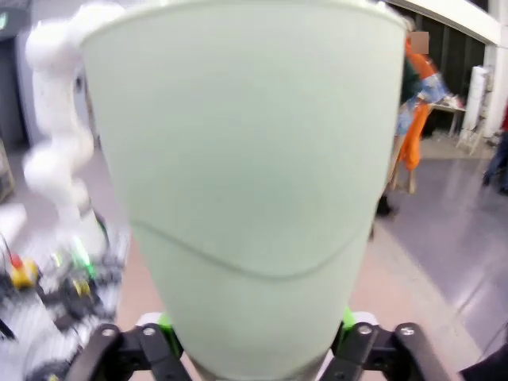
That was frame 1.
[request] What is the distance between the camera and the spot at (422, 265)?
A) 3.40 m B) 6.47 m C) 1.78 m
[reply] C) 1.78 m
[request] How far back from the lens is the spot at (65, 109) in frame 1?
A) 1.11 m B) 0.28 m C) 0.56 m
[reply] C) 0.56 m
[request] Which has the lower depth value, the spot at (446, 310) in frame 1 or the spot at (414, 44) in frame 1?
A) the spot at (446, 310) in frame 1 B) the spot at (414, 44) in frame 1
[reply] A) the spot at (446, 310) in frame 1
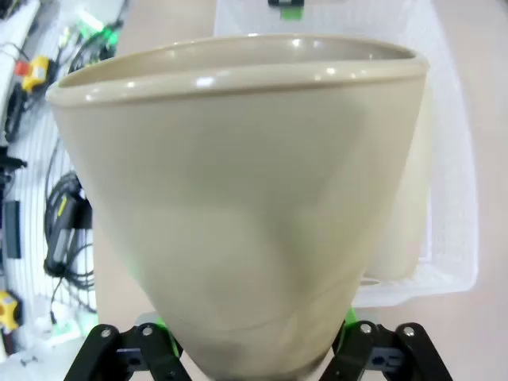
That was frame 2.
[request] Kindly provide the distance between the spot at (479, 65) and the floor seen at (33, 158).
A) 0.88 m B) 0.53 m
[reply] A) 0.88 m
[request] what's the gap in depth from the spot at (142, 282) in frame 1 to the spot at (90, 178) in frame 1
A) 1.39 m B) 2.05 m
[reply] B) 2.05 m
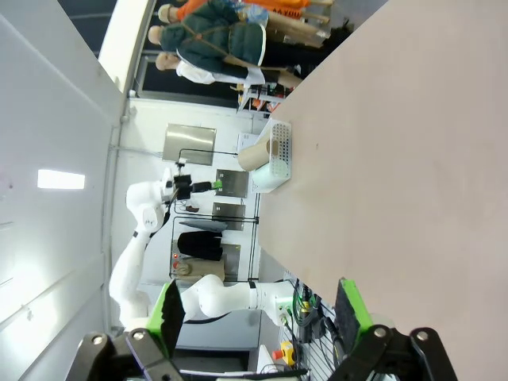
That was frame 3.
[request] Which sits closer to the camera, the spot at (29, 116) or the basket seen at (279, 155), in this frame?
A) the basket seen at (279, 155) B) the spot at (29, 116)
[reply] A) the basket seen at (279, 155)
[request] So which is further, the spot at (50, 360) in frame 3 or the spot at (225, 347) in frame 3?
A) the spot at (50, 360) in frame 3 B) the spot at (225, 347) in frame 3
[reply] B) the spot at (225, 347) in frame 3
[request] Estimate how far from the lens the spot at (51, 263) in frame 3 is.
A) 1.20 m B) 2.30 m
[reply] B) 2.30 m
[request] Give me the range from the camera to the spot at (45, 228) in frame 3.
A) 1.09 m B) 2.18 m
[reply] B) 2.18 m
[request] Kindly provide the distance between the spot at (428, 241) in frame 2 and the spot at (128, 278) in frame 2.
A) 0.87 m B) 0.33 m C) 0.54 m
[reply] B) 0.33 m
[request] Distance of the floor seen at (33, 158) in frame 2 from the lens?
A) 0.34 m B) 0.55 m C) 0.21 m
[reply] B) 0.55 m
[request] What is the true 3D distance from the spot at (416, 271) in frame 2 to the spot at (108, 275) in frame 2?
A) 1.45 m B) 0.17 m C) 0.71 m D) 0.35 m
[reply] D) 0.35 m
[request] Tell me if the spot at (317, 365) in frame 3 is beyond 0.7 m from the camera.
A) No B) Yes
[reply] B) Yes
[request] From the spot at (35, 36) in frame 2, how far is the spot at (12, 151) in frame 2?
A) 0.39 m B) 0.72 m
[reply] A) 0.39 m
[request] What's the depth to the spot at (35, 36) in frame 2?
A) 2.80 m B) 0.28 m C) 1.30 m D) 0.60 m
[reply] D) 0.60 m
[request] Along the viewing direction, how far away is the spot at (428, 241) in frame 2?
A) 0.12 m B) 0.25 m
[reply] B) 0.25 m
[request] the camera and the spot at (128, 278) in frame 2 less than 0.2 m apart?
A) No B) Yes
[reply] A) No
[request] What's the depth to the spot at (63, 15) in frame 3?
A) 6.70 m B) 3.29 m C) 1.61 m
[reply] C) 1.61 m
